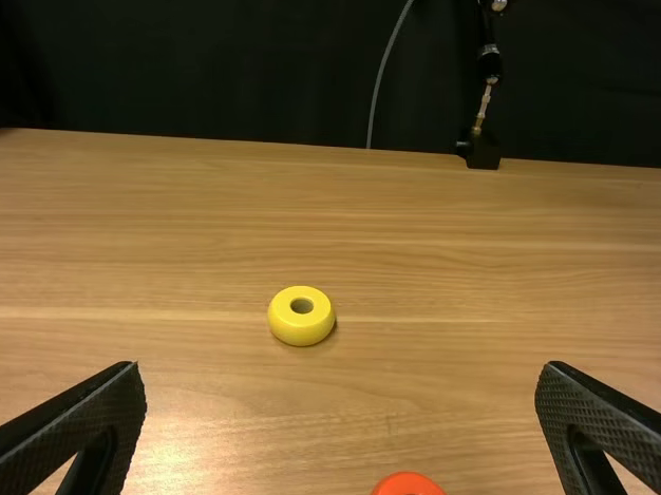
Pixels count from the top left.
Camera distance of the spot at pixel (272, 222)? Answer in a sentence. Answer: Seen from the camera, the spot at pixel (272, 222) lies at a depth of 42.3 centimetres.
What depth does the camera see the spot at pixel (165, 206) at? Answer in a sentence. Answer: The spot at pixel (165, 206) lies at roughly 43.0 centimetres from the camera.
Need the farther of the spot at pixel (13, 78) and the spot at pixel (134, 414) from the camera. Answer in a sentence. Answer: Of the pair the spot at pixel (13, 78) and the spot at pixel (134, 414), the one farther out is the spot at pixel (13, 78).
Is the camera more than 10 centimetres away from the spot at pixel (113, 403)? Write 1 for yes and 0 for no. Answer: 0
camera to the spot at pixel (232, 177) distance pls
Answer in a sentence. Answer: Relative to the camera, the spot at pixel (232, 177) sits at a depth of 49.6 centimetres.
